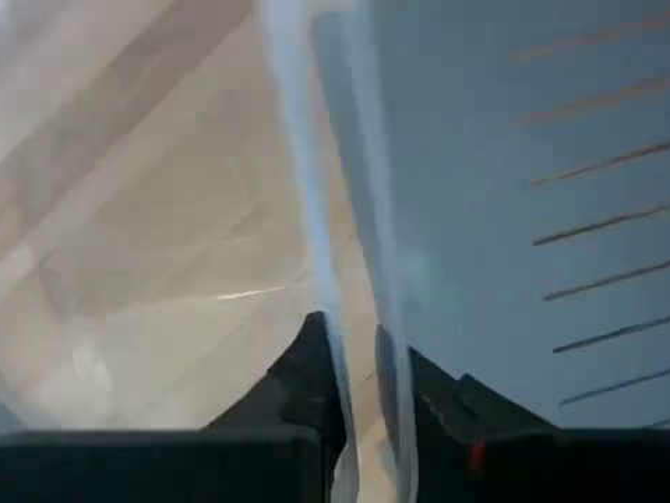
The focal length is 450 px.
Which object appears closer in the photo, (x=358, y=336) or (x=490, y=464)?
(x=490, y=464)

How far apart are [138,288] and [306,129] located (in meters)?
0.118

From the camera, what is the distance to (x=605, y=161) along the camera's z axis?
24.6cm

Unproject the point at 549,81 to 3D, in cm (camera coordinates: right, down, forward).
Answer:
(10.8, -8.6, 23.4)

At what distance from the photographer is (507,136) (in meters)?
0.236

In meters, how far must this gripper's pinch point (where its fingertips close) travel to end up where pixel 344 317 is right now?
0.135

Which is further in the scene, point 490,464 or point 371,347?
point 371,347

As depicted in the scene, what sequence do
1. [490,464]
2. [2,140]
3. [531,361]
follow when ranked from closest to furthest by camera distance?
1. [490,464]
2. [2,140]
3. [531,361]

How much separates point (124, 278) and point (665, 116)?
0.294 m

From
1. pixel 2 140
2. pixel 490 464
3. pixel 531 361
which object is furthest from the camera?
pixel 531 361

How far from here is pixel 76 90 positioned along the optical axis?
207 mm

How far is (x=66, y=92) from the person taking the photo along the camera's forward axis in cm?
20.6

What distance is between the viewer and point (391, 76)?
0.222 metres

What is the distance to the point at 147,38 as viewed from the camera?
0.207 m

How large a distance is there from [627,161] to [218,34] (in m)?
0.221

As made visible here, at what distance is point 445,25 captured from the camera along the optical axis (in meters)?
0.222

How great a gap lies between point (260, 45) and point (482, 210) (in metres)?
0.139

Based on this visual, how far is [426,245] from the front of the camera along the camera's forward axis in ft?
0.790

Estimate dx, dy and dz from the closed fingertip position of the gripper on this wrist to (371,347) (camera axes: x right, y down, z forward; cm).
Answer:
(1.6, 3.2, 13.9)

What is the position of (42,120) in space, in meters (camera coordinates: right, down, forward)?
(-0.139, -0.062, 0.207)

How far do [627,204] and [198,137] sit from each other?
9.04 inches

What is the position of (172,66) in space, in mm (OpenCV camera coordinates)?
(-77, -88, 210)

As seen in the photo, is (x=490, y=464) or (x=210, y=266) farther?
(x=210, y=266)

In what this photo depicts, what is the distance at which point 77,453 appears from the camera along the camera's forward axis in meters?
0.035

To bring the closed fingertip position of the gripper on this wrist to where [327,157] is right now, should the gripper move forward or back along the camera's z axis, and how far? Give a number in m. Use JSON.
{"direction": "forward", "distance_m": 0.117}

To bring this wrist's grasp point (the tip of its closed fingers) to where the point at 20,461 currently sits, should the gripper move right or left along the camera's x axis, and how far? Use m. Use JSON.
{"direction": "left", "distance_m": 0.030}
